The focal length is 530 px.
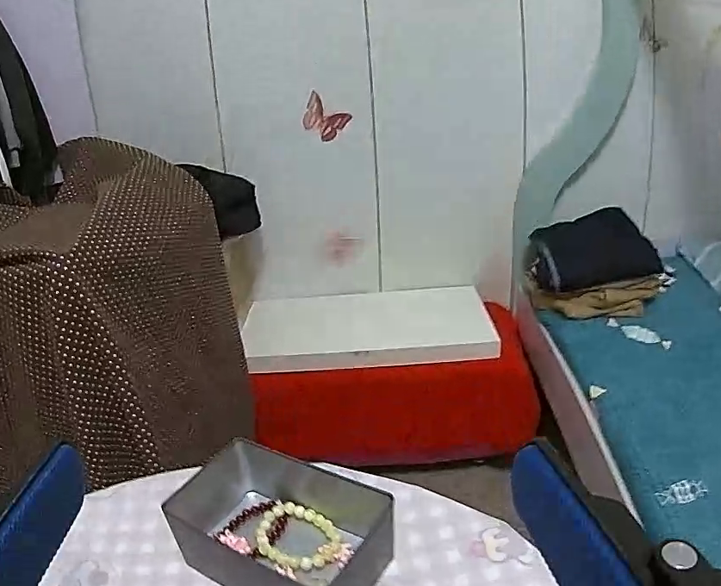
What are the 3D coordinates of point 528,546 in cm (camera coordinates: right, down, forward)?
(13.5, 19.4, 36.6)

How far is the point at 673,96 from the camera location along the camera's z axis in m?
1.234

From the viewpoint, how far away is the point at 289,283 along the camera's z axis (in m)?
1.488

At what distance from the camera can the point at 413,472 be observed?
1370 mm

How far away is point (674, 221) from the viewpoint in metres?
1.388

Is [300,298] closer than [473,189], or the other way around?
[473,189]

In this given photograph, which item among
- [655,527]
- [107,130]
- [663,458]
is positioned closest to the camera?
[655,527]

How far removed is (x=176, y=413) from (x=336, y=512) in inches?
21.68

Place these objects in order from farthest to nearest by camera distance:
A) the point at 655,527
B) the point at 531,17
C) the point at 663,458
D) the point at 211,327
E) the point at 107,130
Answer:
the point at 107,130 → the point at 531,17 → the point at 211,327 → the point at 663,458 → the point at 655,527

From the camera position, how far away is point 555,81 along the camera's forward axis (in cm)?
124.3

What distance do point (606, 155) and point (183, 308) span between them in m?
1.141

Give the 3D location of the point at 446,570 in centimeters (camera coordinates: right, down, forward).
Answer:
(6.9, 20.6, 35.6)

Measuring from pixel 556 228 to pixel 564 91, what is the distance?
0.362 m

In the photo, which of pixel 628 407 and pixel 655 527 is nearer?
pixel 655 527

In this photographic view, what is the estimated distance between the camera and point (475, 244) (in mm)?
1440

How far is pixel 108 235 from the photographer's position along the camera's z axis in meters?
0.746

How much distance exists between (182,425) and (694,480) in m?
0.883

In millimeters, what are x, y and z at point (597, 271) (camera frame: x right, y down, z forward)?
(560, -49, 1167)

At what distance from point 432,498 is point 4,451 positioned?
0.859 metres

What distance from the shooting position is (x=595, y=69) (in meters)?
1.214

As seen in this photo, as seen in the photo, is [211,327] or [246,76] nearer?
[211,327]

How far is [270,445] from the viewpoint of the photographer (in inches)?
50.50

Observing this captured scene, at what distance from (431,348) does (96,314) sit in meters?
0.768
